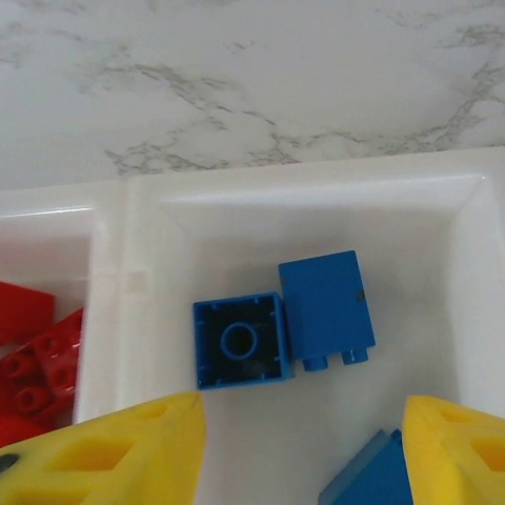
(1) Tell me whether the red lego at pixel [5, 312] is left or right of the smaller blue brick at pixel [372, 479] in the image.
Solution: Left.
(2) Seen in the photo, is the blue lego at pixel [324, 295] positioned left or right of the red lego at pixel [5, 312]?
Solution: Right.
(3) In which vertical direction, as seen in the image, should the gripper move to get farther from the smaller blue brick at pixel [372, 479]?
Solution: Up.
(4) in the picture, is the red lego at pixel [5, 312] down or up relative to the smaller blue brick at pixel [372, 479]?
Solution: Up.
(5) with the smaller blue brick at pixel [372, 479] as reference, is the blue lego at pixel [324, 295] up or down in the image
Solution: Up.
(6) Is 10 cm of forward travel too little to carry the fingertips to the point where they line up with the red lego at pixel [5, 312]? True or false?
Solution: False.
